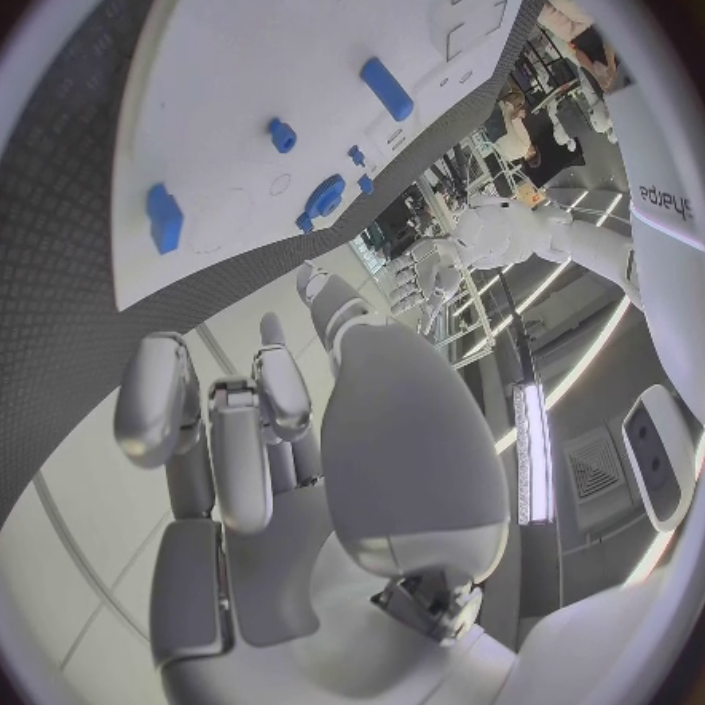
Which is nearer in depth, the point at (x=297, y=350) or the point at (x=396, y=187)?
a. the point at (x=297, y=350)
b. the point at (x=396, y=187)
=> b
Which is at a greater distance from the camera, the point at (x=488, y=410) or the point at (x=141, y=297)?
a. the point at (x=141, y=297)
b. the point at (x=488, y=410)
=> b
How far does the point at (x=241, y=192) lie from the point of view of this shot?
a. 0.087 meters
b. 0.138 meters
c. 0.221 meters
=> b
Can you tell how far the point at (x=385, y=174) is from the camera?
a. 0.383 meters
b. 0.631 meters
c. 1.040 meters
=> a
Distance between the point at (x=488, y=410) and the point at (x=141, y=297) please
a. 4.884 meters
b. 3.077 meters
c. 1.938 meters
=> b
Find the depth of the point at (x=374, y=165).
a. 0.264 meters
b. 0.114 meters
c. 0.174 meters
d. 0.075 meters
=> a
